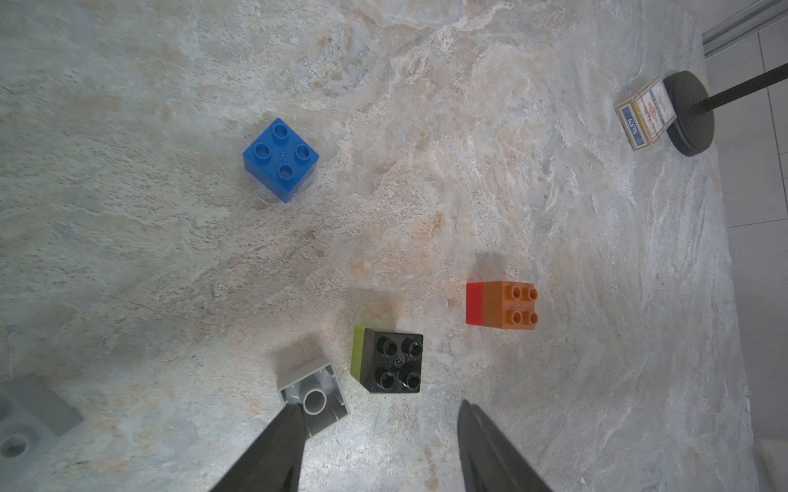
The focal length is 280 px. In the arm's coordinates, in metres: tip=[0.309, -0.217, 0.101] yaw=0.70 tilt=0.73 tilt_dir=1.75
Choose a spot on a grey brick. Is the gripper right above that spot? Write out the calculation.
Grey brick: pixel (314, 393)
Going straight down, the gripper lands at: (335, 372)
Gap right in the image ~ -0.010 m
Gap up in the image ~ -0.011 m
Image right, in the arm's axes = (cos(yaw), sin(yaw)) = (cos(0.70), sin(0.70)) = (0.765, 0.644)
Image up, in the arm's axes = (-sin(yaw), cos(yaw)) = (-0.644, 0.765)
Move = gap right * image right + gap up * image up = -0.010 * (0.765, 0.644) + (-0.011) * (-0.644, 0.765) = (-0.001, -0.015) m
New position = tip + move = (0.309, -0.217) + (-0.001, -0.015) = (0.308, -0.232) m
Distance to move = sqrt((-0.001)**2 + (-0.015)**2) = 0.015 m
Lined up (within 0.02 m)? 0.015 < 0.02, so yes
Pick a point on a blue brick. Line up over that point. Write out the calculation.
Blue brick: pixel (281, 160)
Going straight down, the gripper lands at: (335, 372)
Gap right in the image ~ -0.034 m
Gap up in the image ~ 0.113 m
Image right, in the arm's axes = (cos(yaw), sin(yaw)) = (cos(0.70), sin(0.70)) = (0.765, 0.644)
Image up, in the arm's axes = (-sin(yaw), cos(yaw)) = (-0.644, 0.765)
Move = gap right * image right + gap up * image up = -0.034 * (0.765, 0.644) + 0.113 * (-0.644, 0.765) = (-0.099, 0.065) m
New position = tip + move = (0.309, -0.217) + (-0.099, 0.065) = (0.210, -0.152) m
Distance to move = sqrt((-0.099)**2 + 0.065**2) = 0.118 m
Lined up already (within 0.02 m)? 0.118 >= 0.02, so no
